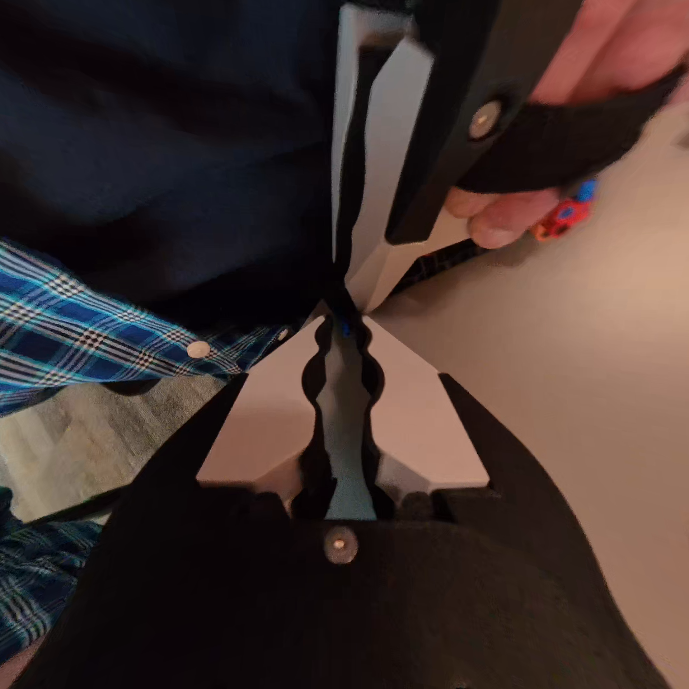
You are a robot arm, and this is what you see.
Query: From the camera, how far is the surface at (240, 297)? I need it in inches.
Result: 6.9 in.
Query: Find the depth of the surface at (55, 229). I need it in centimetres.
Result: 10.6 cm.
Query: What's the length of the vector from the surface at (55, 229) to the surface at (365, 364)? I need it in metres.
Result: 0.124 m.
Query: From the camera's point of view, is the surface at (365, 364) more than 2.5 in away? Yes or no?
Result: Yes.
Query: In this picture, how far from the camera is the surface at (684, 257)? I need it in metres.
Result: 0.116 m.
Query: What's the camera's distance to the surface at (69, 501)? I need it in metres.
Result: 1.330 m.
